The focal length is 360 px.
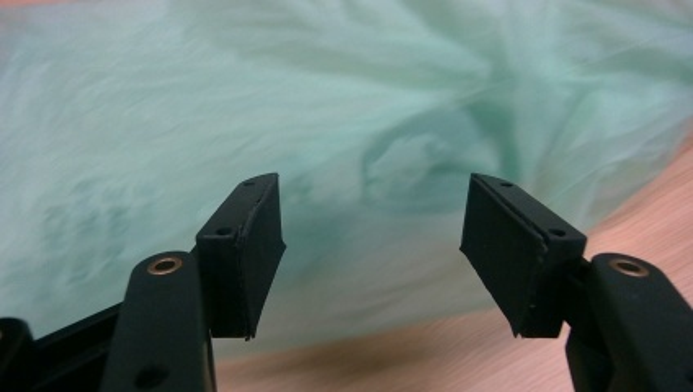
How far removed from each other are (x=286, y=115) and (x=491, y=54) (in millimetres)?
112

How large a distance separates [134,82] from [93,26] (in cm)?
5.3

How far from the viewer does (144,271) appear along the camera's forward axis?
6.7cm

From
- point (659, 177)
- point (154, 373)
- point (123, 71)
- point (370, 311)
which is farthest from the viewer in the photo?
point (123, 71)

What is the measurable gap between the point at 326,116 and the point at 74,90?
0.429 feet

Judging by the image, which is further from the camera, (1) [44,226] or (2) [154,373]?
(1) [44,226]

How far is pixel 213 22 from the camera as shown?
7.89 inches

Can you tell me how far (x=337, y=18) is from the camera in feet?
0.657

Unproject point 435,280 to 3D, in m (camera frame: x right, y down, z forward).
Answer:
(0.034, 0.032, 0.137)

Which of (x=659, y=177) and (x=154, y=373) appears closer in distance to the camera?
(x=154, y=373)

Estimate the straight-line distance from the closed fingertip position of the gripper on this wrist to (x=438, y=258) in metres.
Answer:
0.042

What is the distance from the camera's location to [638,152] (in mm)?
160

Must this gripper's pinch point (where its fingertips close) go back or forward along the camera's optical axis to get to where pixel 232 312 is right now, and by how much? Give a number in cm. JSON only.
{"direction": "back", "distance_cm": 3.8}

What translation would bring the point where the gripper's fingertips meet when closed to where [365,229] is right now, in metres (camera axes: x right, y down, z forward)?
(-0.002, 0.006, 0.032)

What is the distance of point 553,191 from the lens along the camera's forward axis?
0.498 feet

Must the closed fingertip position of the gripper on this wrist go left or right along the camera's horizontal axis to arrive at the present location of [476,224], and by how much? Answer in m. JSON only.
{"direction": "right", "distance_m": 0.027}

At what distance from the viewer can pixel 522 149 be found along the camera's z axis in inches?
6.36

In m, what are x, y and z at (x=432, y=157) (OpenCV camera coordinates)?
(0.039, -0.018, 0.160)

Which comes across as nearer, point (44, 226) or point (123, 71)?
point (44, 226)

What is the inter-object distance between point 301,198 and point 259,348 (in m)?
0.061

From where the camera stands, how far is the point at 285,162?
160 millimetres

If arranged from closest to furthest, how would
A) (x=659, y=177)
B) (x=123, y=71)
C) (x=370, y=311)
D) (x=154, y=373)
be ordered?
1. (x=154, y=373)
2. (x=370, y=311)
3. (x=659, y=177)
4. (x=123, y=71)

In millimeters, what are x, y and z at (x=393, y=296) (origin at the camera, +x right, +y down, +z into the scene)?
(17, 38, 134)

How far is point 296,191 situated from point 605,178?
5.32 inches

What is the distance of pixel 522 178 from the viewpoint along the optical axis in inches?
6.10

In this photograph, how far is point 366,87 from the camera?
0.178 m

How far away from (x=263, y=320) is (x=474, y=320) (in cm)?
7.8
